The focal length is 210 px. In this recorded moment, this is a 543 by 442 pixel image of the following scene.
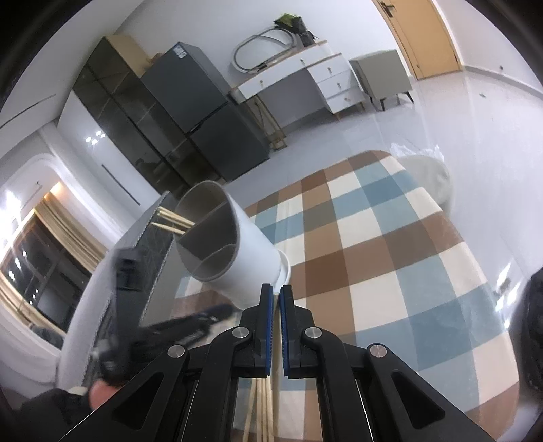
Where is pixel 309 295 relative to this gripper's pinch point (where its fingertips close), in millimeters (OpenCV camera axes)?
(44, 45, 149)

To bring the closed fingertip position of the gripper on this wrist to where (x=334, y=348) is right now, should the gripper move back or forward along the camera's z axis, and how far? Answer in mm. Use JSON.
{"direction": "back", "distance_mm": 60}

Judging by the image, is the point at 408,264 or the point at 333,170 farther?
the point at 333,170

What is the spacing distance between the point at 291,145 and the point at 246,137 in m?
0.414

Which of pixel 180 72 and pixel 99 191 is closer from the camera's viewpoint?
pixel 180 72

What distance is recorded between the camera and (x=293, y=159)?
4.997ft

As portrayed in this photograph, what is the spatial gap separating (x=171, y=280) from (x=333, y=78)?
1839 mm

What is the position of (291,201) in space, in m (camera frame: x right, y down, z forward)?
(0.032, -0.078, 0.461)

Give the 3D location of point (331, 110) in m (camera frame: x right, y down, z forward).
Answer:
(0.472, -1.078, 1.525)

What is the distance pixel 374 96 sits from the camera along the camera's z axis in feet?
4.092

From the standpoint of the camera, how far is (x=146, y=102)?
1.393m

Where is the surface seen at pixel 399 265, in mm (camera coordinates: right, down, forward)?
(154, 37, 229)

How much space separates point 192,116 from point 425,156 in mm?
1710

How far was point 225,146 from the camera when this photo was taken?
169.8 cm

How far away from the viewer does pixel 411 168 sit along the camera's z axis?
53.5cm

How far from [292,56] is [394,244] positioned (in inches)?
67.18

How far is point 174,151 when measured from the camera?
5.880ft

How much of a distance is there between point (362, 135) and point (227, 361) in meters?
1.490

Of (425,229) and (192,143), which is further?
(192,143)

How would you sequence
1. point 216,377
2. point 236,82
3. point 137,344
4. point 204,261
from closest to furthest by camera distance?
point 216,377 < point 137,344 < point 204,261 < point 236,82

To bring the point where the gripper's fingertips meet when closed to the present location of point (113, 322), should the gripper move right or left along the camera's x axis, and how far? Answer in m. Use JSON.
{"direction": "left", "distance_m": 0.131}

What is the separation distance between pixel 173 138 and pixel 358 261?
2.064 m

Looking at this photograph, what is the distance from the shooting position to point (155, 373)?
52 mm

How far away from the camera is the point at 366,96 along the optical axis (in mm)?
1513

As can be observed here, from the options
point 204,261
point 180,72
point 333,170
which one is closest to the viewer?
point 204,261

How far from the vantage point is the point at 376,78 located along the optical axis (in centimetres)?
111.5

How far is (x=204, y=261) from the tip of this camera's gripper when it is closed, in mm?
166
